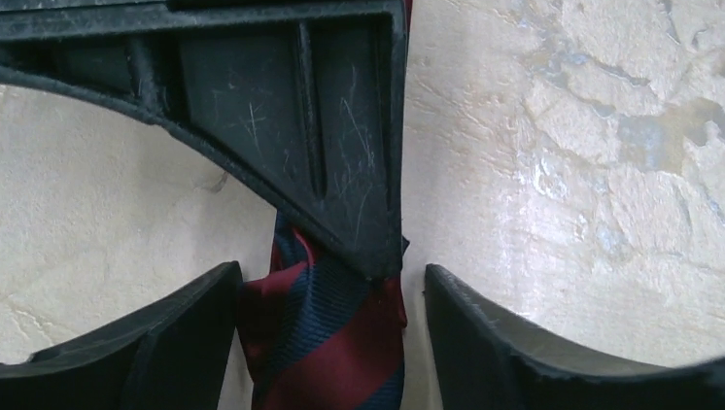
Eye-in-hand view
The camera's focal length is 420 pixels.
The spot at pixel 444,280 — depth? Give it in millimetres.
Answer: 123 millimetres.
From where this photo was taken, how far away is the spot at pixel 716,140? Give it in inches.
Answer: 6.7 inches.
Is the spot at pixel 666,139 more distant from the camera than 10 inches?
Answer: No.
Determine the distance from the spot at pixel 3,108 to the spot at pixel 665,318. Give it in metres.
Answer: 0.278 metres.
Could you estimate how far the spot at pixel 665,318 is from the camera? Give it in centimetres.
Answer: 15.2 centimetres.
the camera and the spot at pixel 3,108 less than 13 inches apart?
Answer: Yes.
